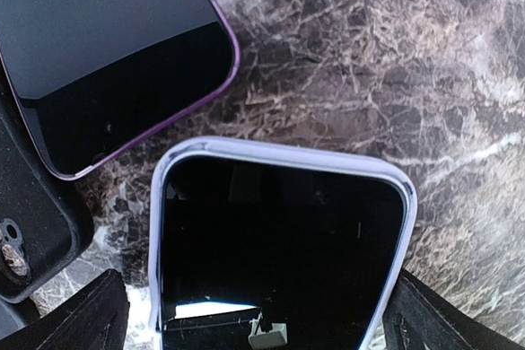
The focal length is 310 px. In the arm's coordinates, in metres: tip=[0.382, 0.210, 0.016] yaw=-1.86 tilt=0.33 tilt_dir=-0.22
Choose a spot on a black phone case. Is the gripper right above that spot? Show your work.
Black phone case: pixel (45, 219)
Where the gripper would land: (254, 291)
Error right in the image ≈ -0.074 m
Error up in the image ≈ 0.023 m
Image right, in the arm's axes = (cos(yaw), sin(yaw)) = (cos(-1.86), sin(-1.86)) = (-0.285, -0.958)
Image up, in the arm's axes = (-sin(yaw), cos(yaw)) = (0.958, -0.285)
Move = error right × image right + error up × image up = -0.074 × (-0.285, -0.958) + 0.023 × (0.958, -0.285) = (0.043, 0.064) m
New position = tip + move = (0.382, 0.210) + (0.043, 0.064) = (0.425, 0.274) m
Distance to move = √(0.043² + 0.064²) = 0.077 m
Lined up (within 0.02 m)? 0.077 ≥ 0.02, so no
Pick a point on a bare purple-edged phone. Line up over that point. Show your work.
Bare purple-edged phone: pixel (115, 42)
Where the gripper would land: (254, 291)
Error right in the image ≈ -0.038 m
Error up in the image ≈ 0.079 m
Image right, in the arm's axes = (cos(yaw), sin(yaw)) = (cos(-1.86), sin(-1.86)) = (-0.285, -0.958)
Image up, in the arm's axes = (-sin(yaw), cos(yaw)) = (0.958, -0.285)
Move = error right × image right + error up × image up = -0.038 × (-0.285, -0.958) + 0.079 × (0.958, -0.285) = (0.087, 0.014) m
New position = tip + move = (0.382, 0.210) + (0.087, 0.014) = (0.469, 0.224) m
Distance to move = √(0.087² + 0.014²) = 0.088 m
Lined up before moving (within 0.02 m)? 0.088 ≥ 0.02, so no
